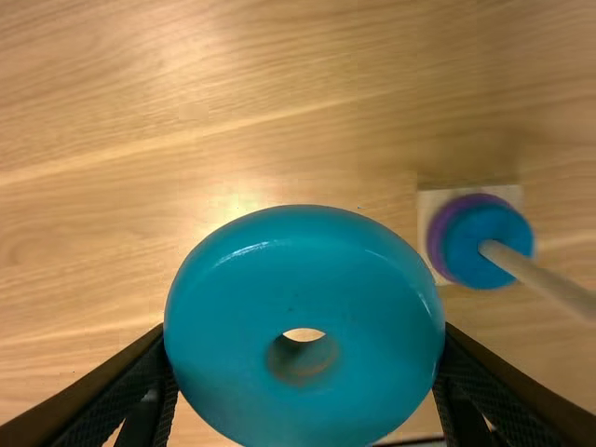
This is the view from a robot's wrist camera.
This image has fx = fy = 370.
Along the camera's viewing axis, pixel x=128, y=129 is 32.2 centimetres out.
Straight-line distance, pixel x=290, y=305 to pixel x=404, y=404: 3.5 centimetres.
The distance from the camera to pixel x=404, y=404 is 7.9 centimetres.
Along the camera's viewing axis, pixel x=353, y=338 is 7.4 centimetres out.
Looking through the camera, pixel x=291, y=305 is about 7.2 centimetres away.
